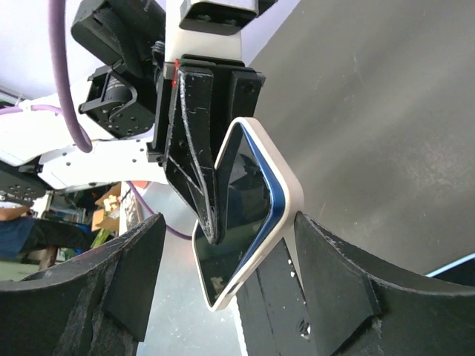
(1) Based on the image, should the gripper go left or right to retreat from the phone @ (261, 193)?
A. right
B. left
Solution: B
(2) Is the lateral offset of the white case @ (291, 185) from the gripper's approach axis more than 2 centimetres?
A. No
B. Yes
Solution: B
